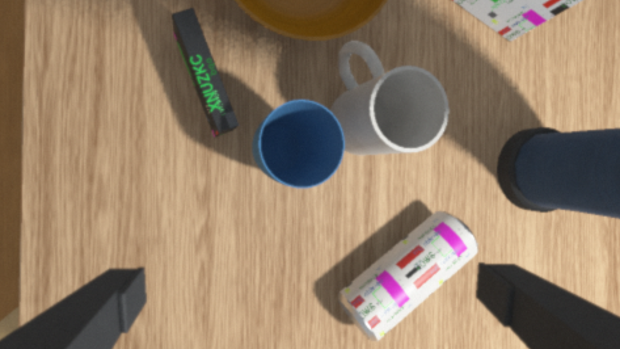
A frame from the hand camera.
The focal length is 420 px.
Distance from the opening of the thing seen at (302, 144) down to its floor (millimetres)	92
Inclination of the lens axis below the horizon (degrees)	74
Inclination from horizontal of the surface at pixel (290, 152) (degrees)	1
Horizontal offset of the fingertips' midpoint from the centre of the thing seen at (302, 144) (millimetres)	66
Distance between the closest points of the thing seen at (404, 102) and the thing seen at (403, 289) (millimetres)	79
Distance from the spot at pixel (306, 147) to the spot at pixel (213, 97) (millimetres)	102
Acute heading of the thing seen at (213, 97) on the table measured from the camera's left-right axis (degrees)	69
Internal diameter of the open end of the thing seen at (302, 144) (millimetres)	62
